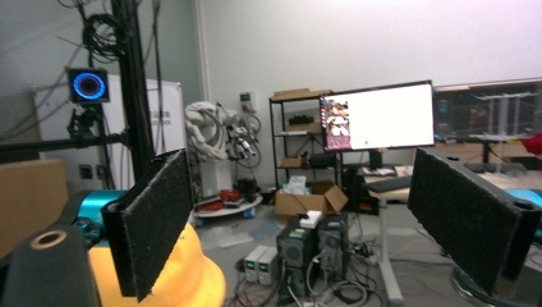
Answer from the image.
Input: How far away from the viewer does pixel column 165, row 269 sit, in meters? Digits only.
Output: 0.308
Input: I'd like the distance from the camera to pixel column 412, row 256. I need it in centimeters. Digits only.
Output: 194.6
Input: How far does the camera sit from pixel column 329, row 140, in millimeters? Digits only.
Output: 1710
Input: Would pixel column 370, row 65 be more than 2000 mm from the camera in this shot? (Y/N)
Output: Y
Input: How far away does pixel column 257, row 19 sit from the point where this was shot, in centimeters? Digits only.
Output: 339.5
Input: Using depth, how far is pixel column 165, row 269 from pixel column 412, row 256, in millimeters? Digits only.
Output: 2070
